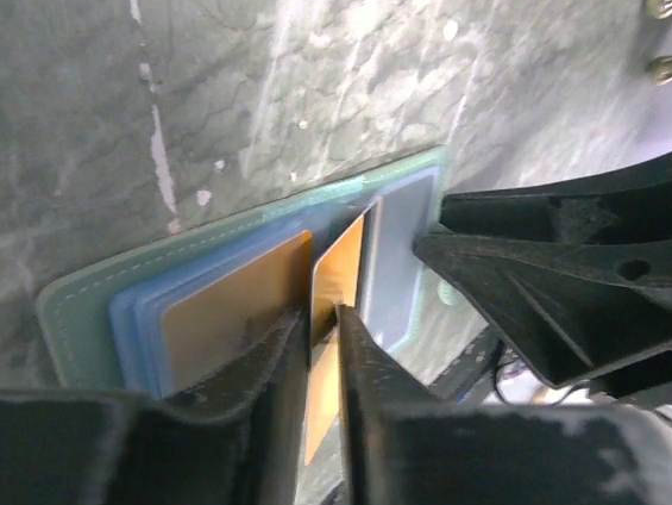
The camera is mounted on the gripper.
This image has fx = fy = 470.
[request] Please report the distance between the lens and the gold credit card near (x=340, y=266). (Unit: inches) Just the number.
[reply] 6.2
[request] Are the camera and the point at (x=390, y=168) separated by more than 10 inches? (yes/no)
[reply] No.
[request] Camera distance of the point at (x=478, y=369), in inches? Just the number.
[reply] 15.5
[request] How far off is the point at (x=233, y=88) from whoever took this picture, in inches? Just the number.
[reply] 4.4
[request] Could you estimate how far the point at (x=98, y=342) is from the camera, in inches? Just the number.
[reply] 4.3
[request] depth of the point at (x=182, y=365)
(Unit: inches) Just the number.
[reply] 4.9
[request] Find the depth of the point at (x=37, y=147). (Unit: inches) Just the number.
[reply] 3.3
